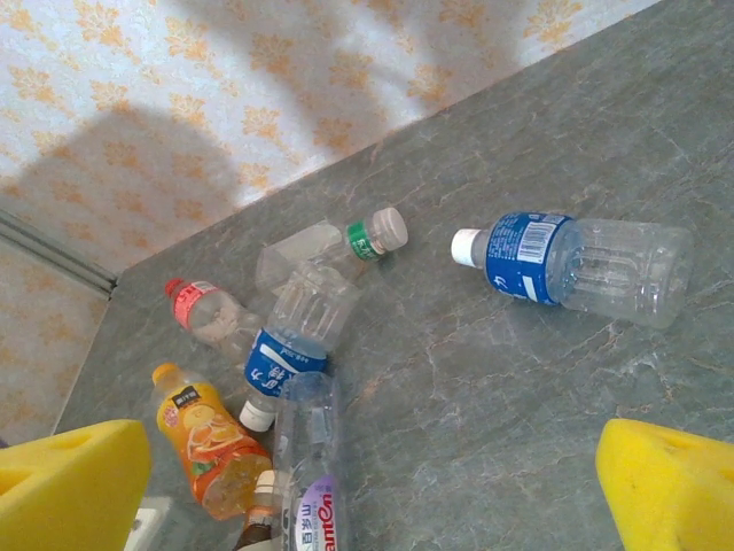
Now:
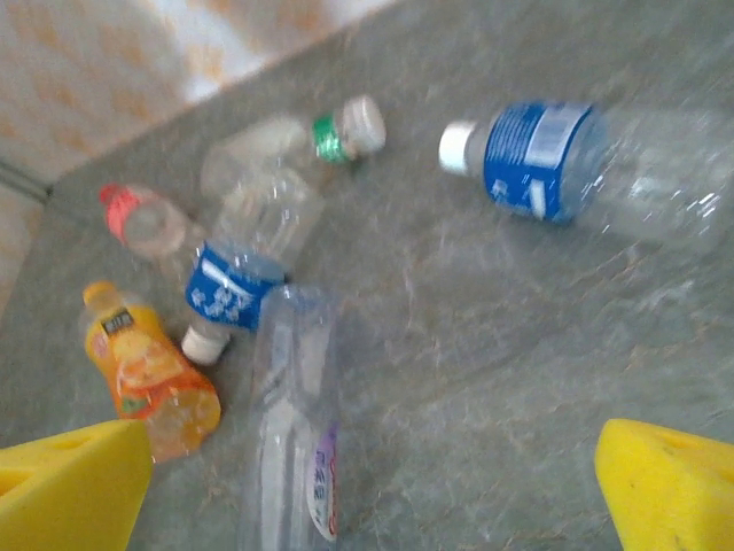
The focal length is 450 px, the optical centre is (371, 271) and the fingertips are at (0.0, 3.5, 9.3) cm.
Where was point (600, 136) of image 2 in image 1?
[572, 240]
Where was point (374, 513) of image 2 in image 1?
out of view
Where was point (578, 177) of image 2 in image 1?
[558, 271]
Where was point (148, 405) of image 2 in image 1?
[215, 468]
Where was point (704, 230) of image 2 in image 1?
[654, 311]
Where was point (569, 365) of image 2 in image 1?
[566, 424]
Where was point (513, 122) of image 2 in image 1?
[506, 229]
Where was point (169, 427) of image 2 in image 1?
[231, 488]
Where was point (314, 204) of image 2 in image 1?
[350, 295]
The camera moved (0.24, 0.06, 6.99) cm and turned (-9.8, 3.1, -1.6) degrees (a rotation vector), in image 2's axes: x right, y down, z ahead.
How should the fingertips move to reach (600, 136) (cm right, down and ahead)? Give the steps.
In image 1: (572, 240)
Lens distortion: small
With the camera's turn undone = (572, 240) rotated by (9.8, -3.1, 1.6) degrees = (550, 168)
Parallax in x = 550 - 600 = -50 px
Pixels from centre = 550 - 371 = 179 px
Depth = (focal length · move right - pixels from centre · move ahead) / parallax = (450 · 0.24 - 179 · 6.99) / (-50) = (108 - 1251.21) / (-50) = -1143.21 / (-50) = 22.9 cm
Right of the camera = (x - centre x) · depth / focal length = (600 - 371) · 22.9 / 450 = 11.7 cm
Down from the camera = (y - centre y) · depth / focal length = (136 - 271) · 22.9 / 450 = -6.9 cm
From the fingertips = (right, down, depth) - fingertips = (11.7, -6.9, 22.9) - (0.0, 3.5, 9.3) = (11.7, -10.4, 13.6) cm
Between the fingers? no
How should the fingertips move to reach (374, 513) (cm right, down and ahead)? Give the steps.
In image 1: out of view, so can't triangulate
Depth by eye ≈ 25.8 cm
Right of the camera = (x - centre x) · depth / focal length = (374 - 371) · 25.8 / 450 = 0.2 cm
Down from the camera = (y - centre y) · depth / focal length = (513 - 271) · 25.8 / 450 = 13.9 cm
From the fingertips = (right, down, depth) - fingertips = (0.2, 13.9, 25.8) - (0.0, 3.5, 9.3) = (0.2, 10.4, 16.5) cm
Between the fingers? no
